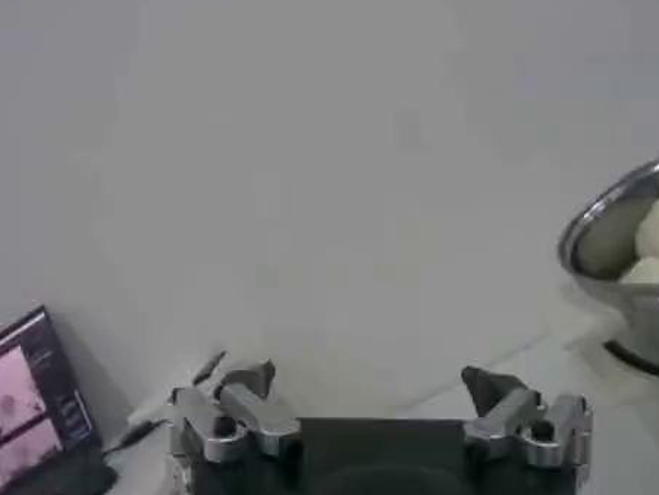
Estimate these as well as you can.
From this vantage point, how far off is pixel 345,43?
0.674 m.
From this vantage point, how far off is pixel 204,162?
0.755 m.
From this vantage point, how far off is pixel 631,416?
0.490 m.
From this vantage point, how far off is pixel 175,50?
0.726 m.
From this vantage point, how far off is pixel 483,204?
0.693 m.
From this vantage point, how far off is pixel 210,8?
0.701 m.
